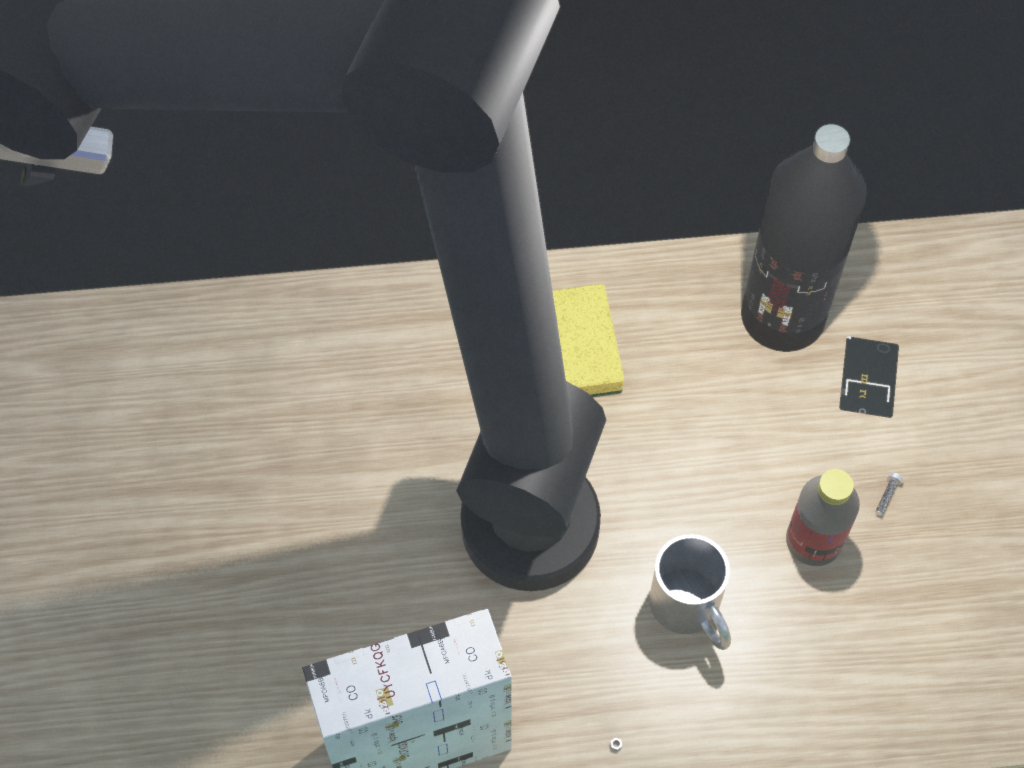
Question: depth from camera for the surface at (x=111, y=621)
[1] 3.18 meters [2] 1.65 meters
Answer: 2

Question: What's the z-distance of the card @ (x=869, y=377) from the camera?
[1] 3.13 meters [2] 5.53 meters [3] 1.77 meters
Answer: 3

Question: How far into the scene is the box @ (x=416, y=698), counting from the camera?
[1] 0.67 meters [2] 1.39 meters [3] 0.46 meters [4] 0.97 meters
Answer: 2

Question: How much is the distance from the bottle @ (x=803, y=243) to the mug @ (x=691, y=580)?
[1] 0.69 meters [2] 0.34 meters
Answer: 2

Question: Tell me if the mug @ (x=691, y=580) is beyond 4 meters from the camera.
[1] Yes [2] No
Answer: 2

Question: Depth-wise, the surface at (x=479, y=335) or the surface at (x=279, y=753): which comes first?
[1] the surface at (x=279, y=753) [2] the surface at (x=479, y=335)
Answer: 2

